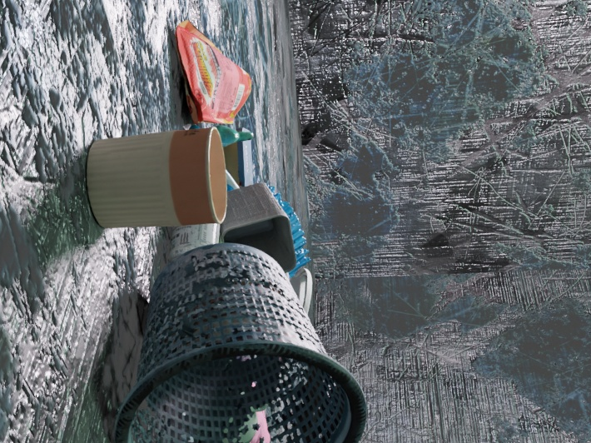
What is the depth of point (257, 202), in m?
1.087
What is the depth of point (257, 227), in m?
0.989
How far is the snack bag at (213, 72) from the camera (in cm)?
104.4
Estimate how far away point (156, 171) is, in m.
0.636
